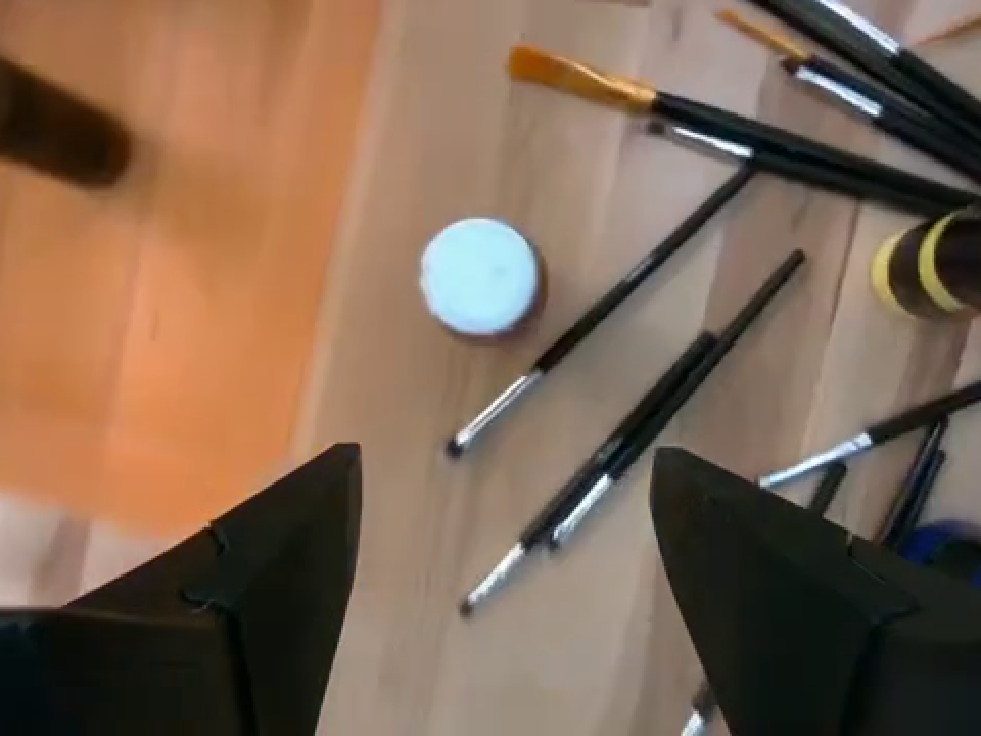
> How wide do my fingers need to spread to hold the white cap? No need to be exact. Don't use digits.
One inch
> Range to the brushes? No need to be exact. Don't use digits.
Ten inches
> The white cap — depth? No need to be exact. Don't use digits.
Six inches
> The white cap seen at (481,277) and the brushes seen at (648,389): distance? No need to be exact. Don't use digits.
Five inches
